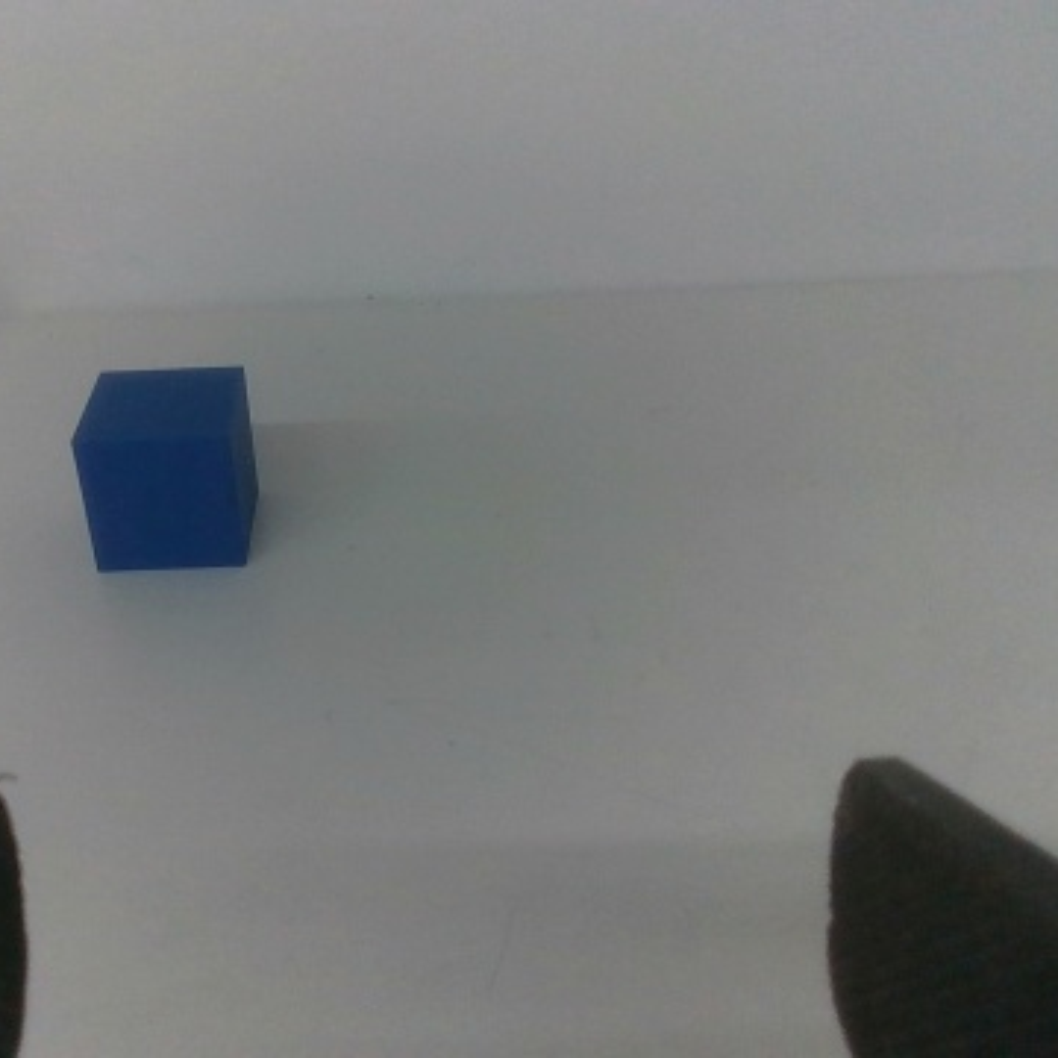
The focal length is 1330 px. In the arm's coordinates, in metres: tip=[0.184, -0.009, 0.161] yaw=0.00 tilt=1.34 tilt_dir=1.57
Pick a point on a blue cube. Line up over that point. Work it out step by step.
Blue cube: at (166, 468)
Spot straight below the gripper: below the picture
Gap right in the picture ~ -0.070 m
Gap up in the picture ~ 0.270 m
Picture right, in the arm's axes = (cos(yaw), sin(yaw)) = (cos(0.00), sin(0.00)) = (1.000, 0.000)
Picture up, in the arm's axes = (-sin(yaw), cos(yaw)) = (0.000, 1.000)
Move = gap right * picture right + gap up * picture up = -0.070 * (1.000, 0.000) + 0.270 * (0.000, 1.000) = (-0.070, 0.270) m
Goal = tip + move = (0.184, -0.009) + (-0.070, 0.270) = (0.114, 0.261) m
Length of the move = sqrt((-0.070)**2 + 0.270**2) = 0.279 m
Lined up already (within 0.02 m)? 0.279 >= 0.02, so no
